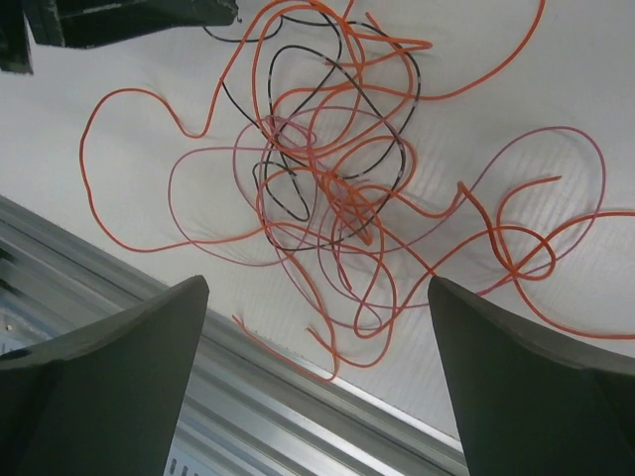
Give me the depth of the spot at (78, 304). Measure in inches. 12.9
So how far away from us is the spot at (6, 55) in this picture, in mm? 142
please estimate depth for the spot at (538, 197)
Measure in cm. 20.7
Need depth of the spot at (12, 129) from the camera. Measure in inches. 12.7
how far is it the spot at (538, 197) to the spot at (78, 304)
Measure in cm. 35.5
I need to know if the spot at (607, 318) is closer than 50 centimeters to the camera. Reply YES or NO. YES
